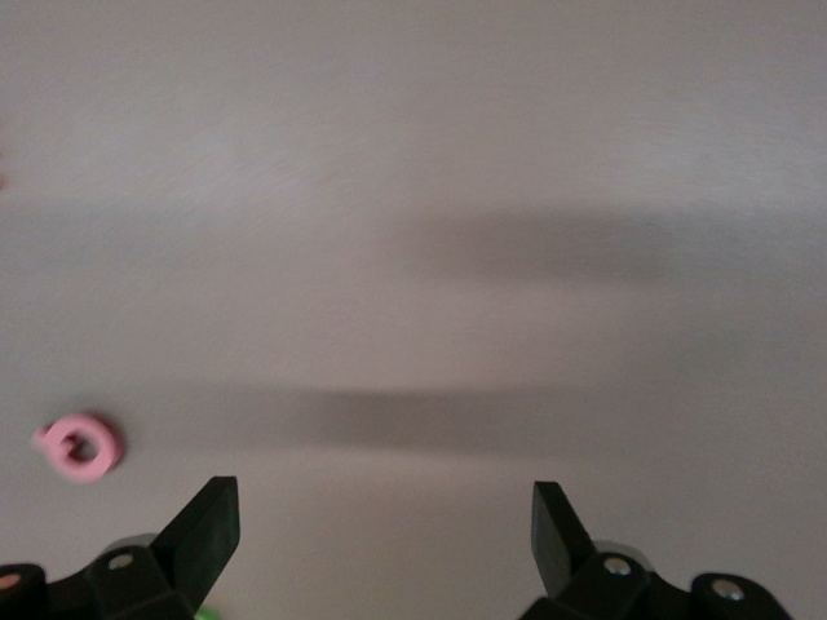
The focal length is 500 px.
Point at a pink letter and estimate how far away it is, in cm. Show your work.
Position in the image: (78, 446)
Edge pixels: (60, 420), (106, 472)
Size in the image = sqrt((106 - 60)**2 + (472 - 420)**2) = 69 px
True size ~ 3.3 cm
Depth = focal length * true size / size in the image = 500 * 3.3 / 69 = 23.9 cm
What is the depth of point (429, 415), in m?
0.241
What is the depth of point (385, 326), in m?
0.232
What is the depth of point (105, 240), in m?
0.225
